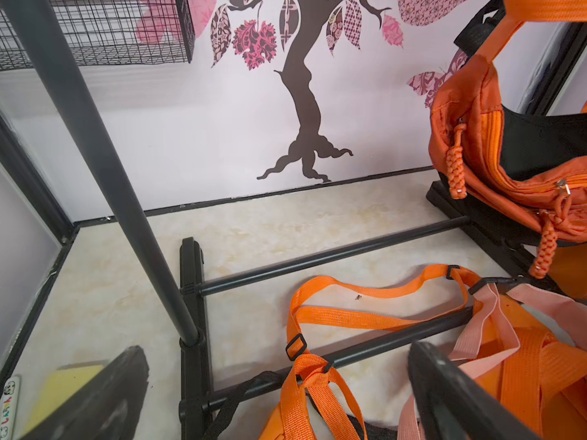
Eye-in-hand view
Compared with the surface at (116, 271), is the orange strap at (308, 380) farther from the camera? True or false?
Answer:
False.
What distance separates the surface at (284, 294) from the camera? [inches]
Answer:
18.5 in.
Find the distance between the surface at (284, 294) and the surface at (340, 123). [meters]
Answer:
0.397 m.
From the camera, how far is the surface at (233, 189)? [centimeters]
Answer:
65.9 cm.
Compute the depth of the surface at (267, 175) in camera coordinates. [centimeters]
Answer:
66.6 cm.
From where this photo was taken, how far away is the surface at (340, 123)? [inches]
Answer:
25.5 in.
